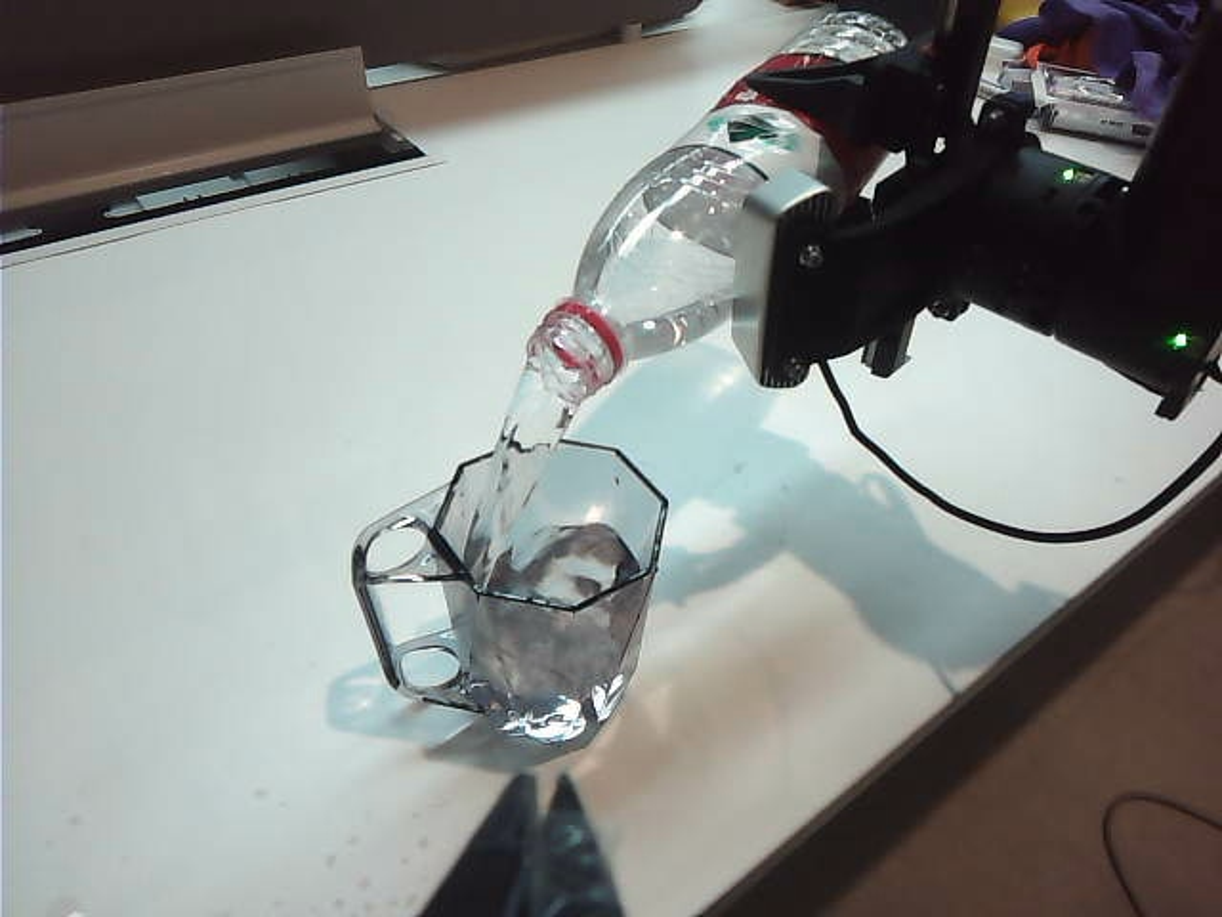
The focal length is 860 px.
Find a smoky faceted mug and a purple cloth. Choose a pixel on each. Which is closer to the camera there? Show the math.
Smoky faceted mug: pixel (537, 650), depth ≈ 29.6 cm
Purple cloth: pixel (1142, 39), depth ≈ 80.5 cm
Comparison: 29.6 < 80.5
Closer: smoky faceted mug
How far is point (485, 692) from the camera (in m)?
0.32
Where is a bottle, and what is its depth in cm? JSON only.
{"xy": [655, 268], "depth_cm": 29.6}
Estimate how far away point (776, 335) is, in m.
0.30
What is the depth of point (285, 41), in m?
0.69
